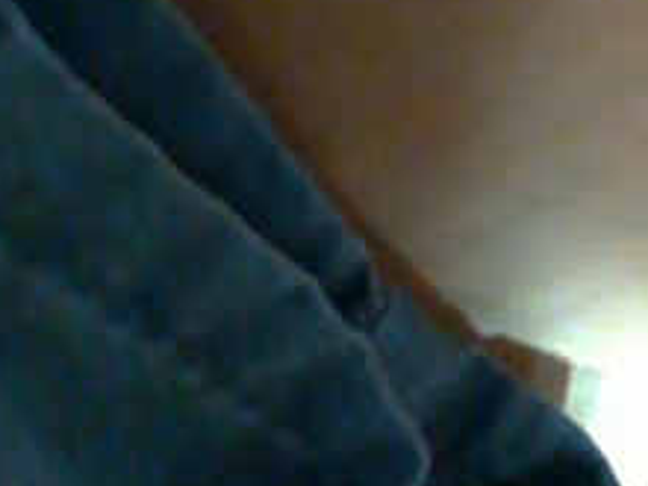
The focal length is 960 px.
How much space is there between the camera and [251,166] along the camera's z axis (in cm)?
8.1

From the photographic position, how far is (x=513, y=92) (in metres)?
0.08

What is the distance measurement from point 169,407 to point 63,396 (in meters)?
0.01

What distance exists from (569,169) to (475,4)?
0.02 m

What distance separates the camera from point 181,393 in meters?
0.09

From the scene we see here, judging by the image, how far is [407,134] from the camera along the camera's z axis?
0.08 metres

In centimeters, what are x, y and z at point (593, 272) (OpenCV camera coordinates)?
(2.4, 0.3, 8.4)

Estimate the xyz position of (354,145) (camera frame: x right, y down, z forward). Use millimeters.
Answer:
(3, -8, 79)

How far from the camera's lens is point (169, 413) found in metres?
0.09

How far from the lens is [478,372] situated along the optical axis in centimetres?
8.7

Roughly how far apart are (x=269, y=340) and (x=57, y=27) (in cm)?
3.2

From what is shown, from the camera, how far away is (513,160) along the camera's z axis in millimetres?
80

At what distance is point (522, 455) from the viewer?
0.296 ft

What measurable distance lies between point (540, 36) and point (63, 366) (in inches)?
2.06

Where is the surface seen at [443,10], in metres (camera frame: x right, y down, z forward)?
(0.009, -0.018, 0.075)

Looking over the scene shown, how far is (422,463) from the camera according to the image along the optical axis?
0.09m

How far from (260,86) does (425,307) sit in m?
0.02

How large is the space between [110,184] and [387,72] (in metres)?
0.03
